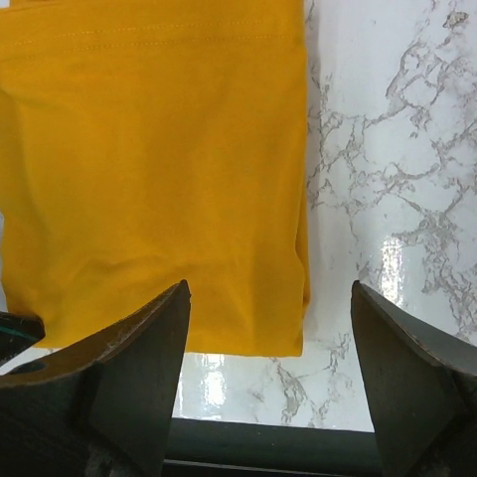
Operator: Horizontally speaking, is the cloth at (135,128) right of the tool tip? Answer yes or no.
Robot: no
